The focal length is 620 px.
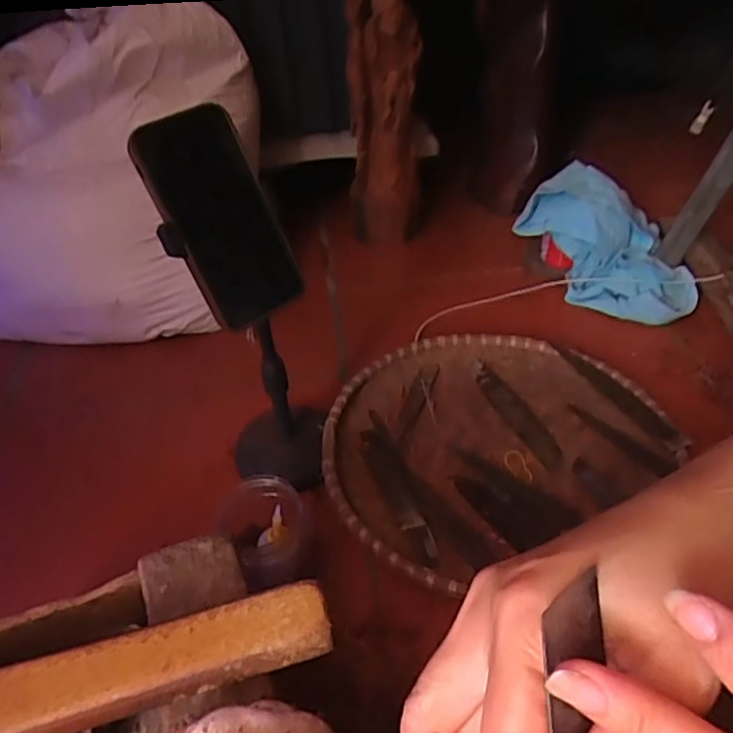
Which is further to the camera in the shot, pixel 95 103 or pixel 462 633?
pixel 95 103

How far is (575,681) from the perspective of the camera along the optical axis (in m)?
0.16

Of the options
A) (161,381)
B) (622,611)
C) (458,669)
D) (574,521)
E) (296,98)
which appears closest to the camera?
(622,611)

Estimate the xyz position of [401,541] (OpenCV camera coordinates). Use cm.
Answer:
(3.0, 15.2, 54.3)

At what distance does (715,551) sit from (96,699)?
0.30 metres

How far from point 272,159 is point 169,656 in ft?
2.85

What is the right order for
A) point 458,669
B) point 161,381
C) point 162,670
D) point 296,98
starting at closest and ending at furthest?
point 458,669
point 162,670
point 161,381
point 296,98

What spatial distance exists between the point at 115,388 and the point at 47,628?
1.372 feet

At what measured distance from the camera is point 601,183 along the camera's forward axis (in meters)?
0.76

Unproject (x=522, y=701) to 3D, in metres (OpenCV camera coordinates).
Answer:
(0.044, 0.095, 0.178)

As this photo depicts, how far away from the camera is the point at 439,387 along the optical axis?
69.9 cm

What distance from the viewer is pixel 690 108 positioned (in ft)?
4.29

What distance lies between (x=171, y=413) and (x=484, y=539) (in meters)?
0.41

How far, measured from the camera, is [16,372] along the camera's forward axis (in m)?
0.81

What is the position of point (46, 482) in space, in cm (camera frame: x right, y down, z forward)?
(-34.8, 12.6, 67.7)

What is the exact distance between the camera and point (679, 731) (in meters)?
0.15

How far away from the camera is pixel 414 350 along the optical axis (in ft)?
2.37

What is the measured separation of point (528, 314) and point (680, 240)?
213 mm

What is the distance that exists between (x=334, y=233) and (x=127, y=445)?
0.45 metres

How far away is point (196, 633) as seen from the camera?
331 millimetres

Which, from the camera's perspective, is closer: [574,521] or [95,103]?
[574,521]

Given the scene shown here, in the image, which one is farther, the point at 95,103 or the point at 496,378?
the point at 95,103

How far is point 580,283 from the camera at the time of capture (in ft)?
2.64
